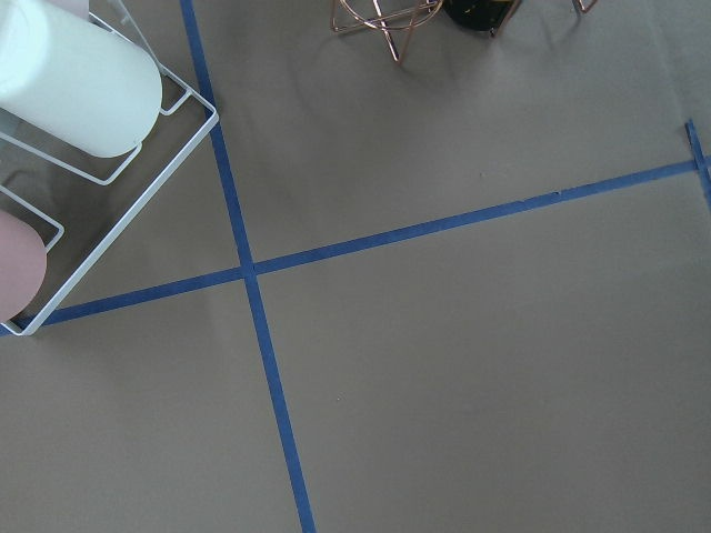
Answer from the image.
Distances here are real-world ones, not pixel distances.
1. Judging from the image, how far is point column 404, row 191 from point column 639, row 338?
The Euclidean distance from point column 404, row 191 to point column 639, row 338 measures 23.1 cm.
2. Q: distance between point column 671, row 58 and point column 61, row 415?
The vector from point column 671, row 58 to point column 61, row 415 has a length of 59.0 cm.
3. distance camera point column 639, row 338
The distance from the camera to point column 639, row 338 comes out to 43.1 cm.
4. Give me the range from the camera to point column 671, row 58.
Point column 671, row 58 sits 45.9 cm from the camera.
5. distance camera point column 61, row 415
Looking through the camera, point column 61, row 415 is about 38.9 cm away.
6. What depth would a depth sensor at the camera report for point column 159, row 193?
The distance from the camera to point column 159, row 193 is 41.2 cm.
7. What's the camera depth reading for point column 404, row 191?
The distance between the lens and point column 404, row 191 is 42.8 cm.
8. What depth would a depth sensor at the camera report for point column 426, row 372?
From the viewpoint of this photo, point column 426, row 372 is 41.5 cm away.
